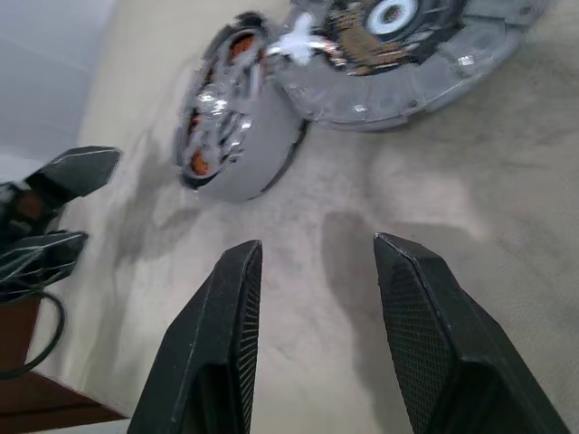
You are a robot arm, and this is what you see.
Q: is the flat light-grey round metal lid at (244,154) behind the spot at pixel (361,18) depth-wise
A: Yes
